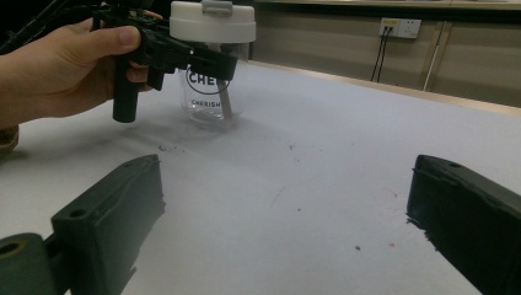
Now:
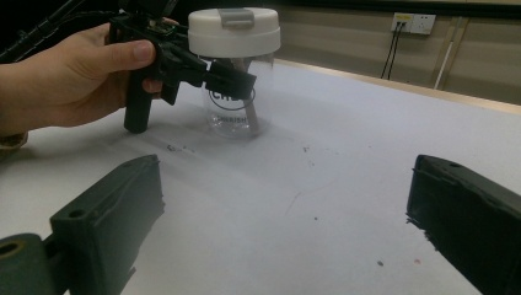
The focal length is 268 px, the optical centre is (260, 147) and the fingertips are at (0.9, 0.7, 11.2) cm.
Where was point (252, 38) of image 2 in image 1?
[230, 26]
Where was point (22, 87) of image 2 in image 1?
[13, 77]
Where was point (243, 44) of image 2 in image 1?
[222, 31]
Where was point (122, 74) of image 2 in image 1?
[108, 65]
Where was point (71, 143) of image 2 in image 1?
[64, 142]
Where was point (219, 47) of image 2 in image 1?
[200, 31]
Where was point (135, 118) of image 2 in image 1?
[124, 109]
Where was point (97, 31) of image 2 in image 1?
[82, 25]
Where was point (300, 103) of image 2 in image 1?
[282, 102]
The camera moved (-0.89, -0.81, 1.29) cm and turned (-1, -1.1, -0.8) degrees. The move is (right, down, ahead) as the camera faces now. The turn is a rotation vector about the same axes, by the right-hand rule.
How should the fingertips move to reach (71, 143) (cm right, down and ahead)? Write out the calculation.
Match in image 1: (64, 142)
Lens distortion: small
Corrected for the turn = (64, 142) rotated by (1, 1.1, 0.8) degrees = (72, 135)
Disparity in y = 135 - 143 = -8 px, too small to triangulate
Estimated depth ≈ 27.1 cm
Right of the camera = (x - centre x) * depth / focal length = (71 - 260) * 27.1 / 268 = -19.1 cm
Down from the camera = (y - centre y) * depth / focal length = (143 - 147) * 27.1 / 268 = -0.4 cm
From the fingertips = (right, down, depth) - fingertips = (-19.1, -0.4, 27.1) - (0.9, 0.7, 11.2) = (-20.0, -1.1, 15.9) cm
Would the fingertips close on that exact spot? no
